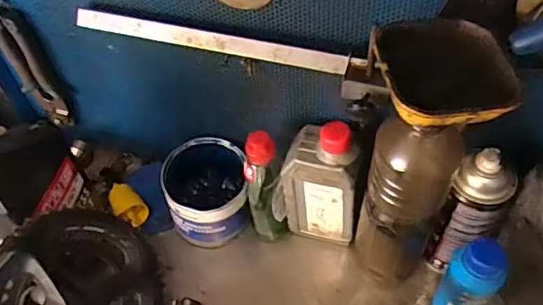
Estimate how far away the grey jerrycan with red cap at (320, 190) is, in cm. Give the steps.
Edge pixels: (333, 121), (319, 239)
True size ≈ 13.1 cm
Size in the image = √((333 − 319)² + (239 − 121)²) = 119 px
Focal length ≈ 530 px
Depth = focal length × true size ÷ size in the image = 530 × 13.1 ÷ 119 = 58.3 cm
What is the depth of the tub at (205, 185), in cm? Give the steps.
Edge pixels: (205, 136), (205, 247)
True size ≈ 13.6 cm
Size in the image = 247 − 136 = 111 px
Depth = focal length × true size ÷ size in the image = 530 × 13.6 ÷ 111 = 64.9 cm
